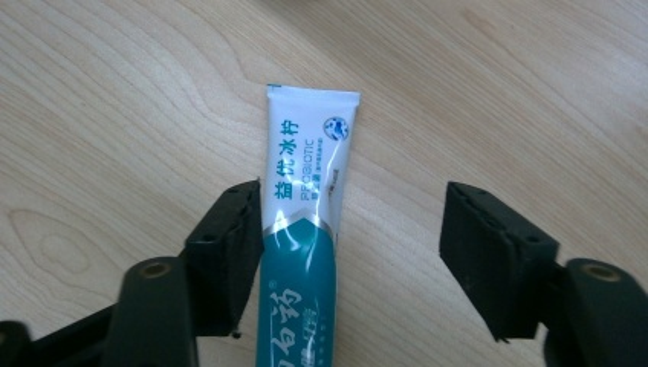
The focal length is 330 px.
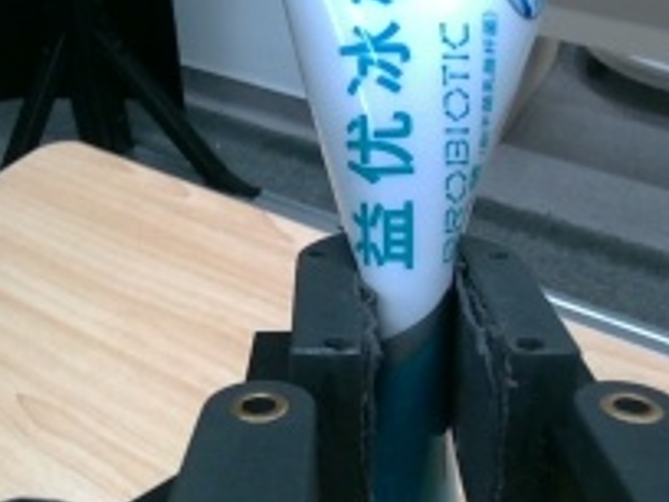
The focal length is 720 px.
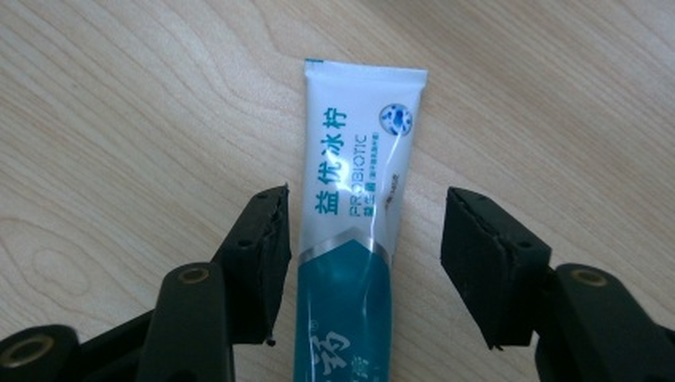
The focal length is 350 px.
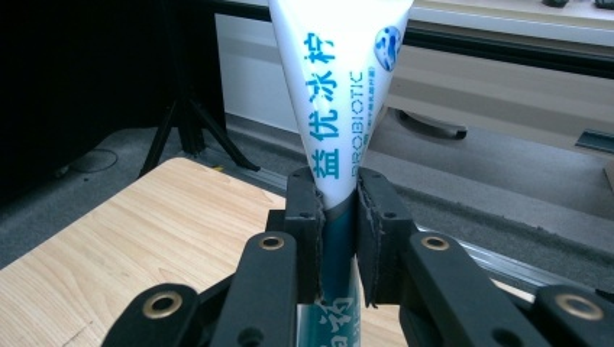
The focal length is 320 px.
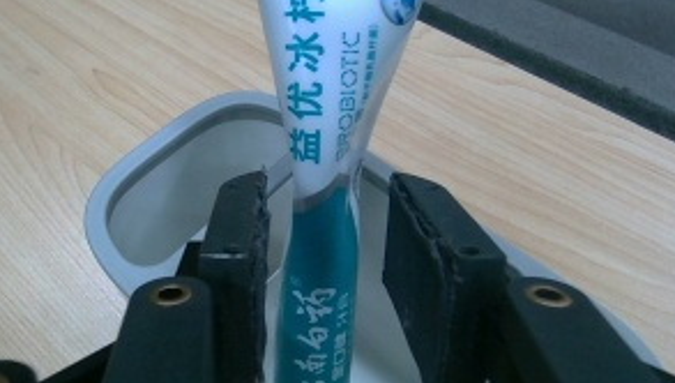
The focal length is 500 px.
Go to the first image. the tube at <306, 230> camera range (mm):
142
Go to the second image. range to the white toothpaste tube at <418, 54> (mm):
81
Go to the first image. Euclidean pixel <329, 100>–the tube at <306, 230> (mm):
65
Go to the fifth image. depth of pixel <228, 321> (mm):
73
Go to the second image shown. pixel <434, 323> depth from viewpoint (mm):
92
